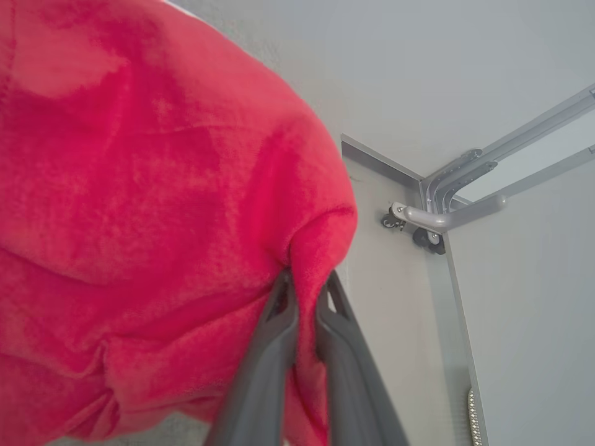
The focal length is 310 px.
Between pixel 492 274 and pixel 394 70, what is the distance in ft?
1.604

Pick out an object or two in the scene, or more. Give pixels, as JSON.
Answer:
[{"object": "garment", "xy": [91, 217]}]

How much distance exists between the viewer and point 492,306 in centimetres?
65.1

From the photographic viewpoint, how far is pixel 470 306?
69.6 centimetres

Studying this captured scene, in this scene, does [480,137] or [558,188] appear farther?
[480,137]

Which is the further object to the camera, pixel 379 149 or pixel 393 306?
pixel 379 149

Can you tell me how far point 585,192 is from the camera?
1.865 ft

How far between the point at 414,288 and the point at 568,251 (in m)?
0.327

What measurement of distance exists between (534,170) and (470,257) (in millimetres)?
312

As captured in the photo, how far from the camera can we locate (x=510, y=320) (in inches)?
23.98

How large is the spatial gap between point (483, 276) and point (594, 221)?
22.9 cm

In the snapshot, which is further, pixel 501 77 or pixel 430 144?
pixel 430 144

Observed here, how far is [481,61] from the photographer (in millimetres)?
596

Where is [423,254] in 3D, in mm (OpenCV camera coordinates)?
(355, 89, 854)

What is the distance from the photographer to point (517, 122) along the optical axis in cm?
71.8

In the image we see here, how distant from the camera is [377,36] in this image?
569mm

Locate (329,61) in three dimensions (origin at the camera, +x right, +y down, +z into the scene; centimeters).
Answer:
(6.1, -31.3, 61.5)

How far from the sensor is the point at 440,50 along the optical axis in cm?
58.3
